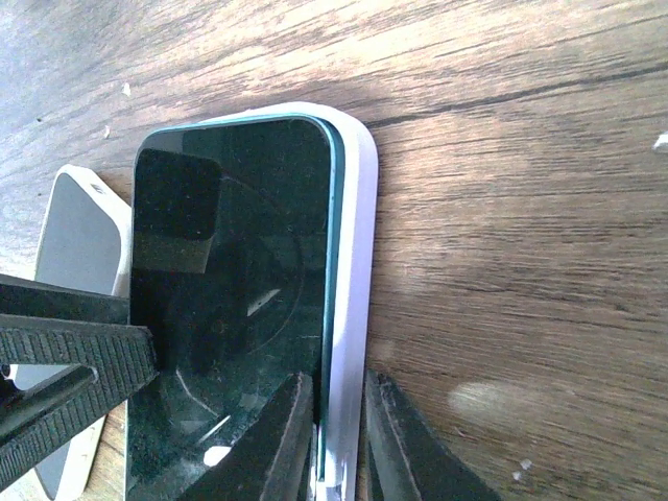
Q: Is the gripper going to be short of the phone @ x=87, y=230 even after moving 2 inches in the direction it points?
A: Yep.
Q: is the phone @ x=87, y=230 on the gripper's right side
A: Nope.
